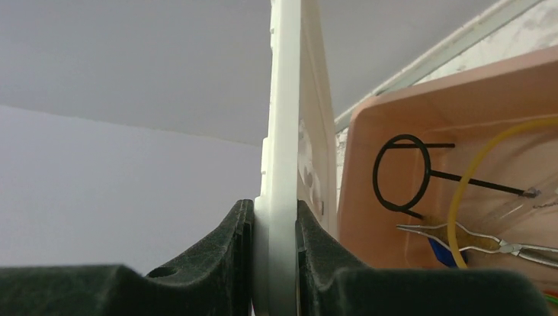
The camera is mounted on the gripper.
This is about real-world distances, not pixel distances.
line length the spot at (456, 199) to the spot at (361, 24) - 29 centimeters
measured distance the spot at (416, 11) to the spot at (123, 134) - 65 centimeters
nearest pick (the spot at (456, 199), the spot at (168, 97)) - the spot at (456, 199)
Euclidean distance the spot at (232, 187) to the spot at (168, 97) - 27 centimeters
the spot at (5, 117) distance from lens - 69 centimeters
